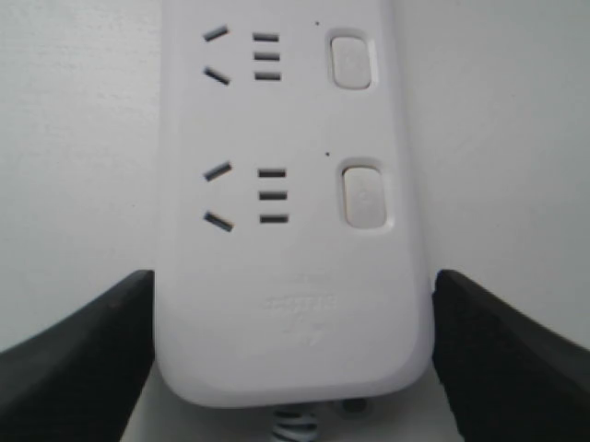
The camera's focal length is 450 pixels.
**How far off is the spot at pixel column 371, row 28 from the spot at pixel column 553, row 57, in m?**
Approx. 0.089 meters.

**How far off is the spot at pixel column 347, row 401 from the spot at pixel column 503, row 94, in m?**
Approx. 0.126 meters.

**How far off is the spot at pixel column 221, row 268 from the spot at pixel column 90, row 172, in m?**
Approx. 0.060 meters.

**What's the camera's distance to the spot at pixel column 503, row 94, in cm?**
Approx. 17.5 centimeters.

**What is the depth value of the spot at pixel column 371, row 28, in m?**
Approx. 0.143 meters.

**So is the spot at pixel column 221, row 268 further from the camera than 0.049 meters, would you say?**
Yes.

